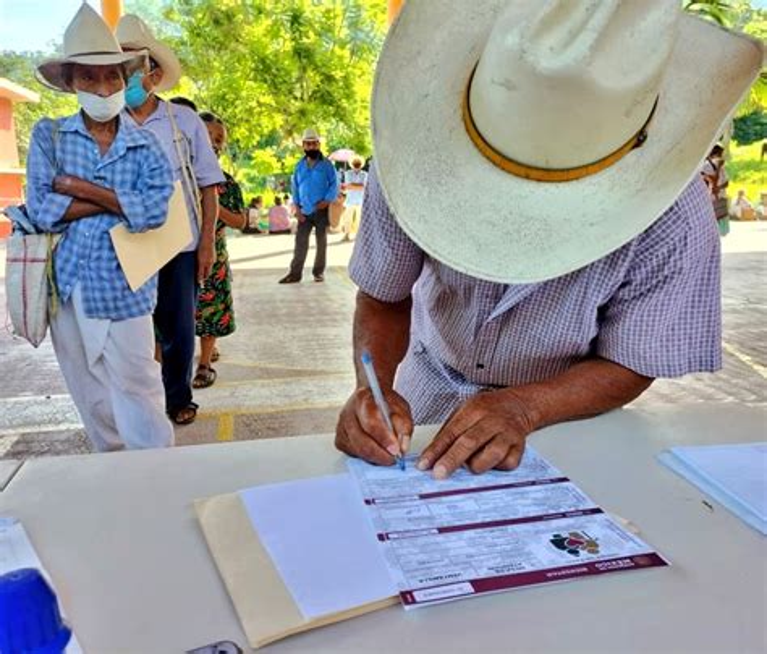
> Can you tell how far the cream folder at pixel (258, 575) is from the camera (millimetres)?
904 millimetres.
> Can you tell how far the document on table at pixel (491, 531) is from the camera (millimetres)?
951 millimetres.
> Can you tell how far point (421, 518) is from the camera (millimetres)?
966 millimetres.
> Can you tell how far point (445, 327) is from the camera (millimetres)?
1234 millimetres.
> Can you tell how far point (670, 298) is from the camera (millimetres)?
1103 millimetres.
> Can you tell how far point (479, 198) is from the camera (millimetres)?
984 millimetres.
